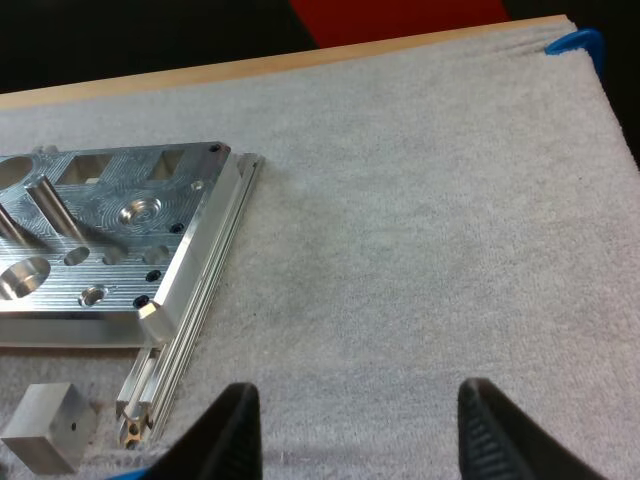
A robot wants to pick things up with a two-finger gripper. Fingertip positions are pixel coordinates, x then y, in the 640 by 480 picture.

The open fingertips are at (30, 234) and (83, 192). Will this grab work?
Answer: Yes

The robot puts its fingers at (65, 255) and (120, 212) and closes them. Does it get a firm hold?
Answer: No

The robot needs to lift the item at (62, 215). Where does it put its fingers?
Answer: [[45, 228], [65, 197]]

